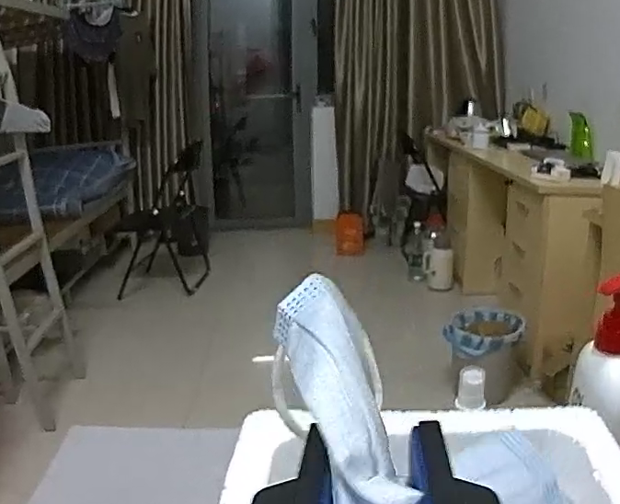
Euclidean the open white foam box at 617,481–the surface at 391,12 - 3649 millimetres
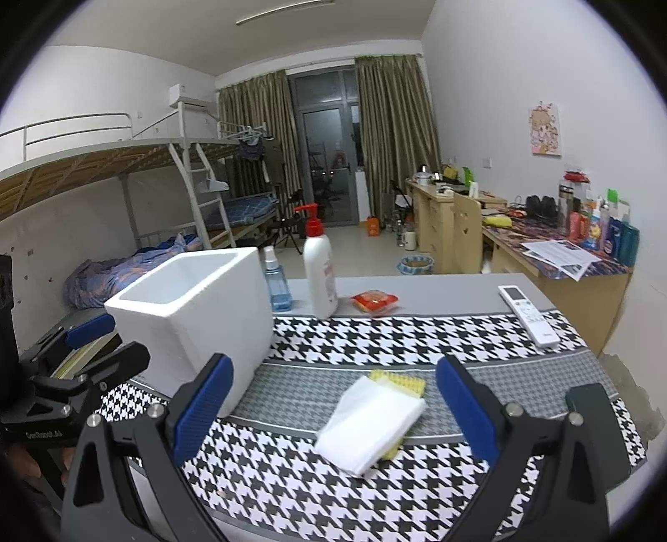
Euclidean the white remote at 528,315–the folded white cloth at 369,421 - 323 millimetres
